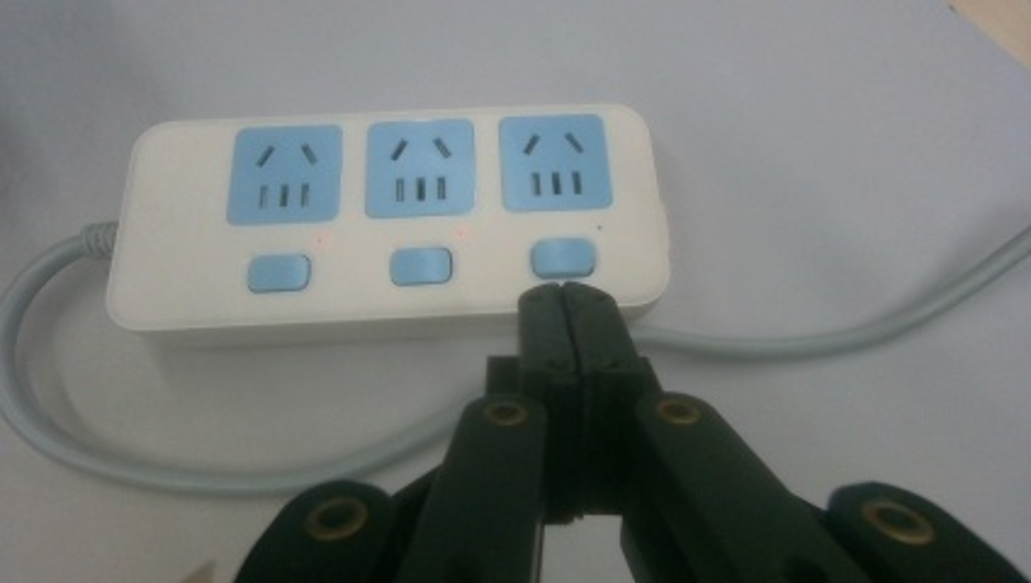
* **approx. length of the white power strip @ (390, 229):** 0.167 m
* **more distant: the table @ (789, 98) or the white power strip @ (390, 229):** the table
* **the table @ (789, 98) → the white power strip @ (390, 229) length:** 0.167 m
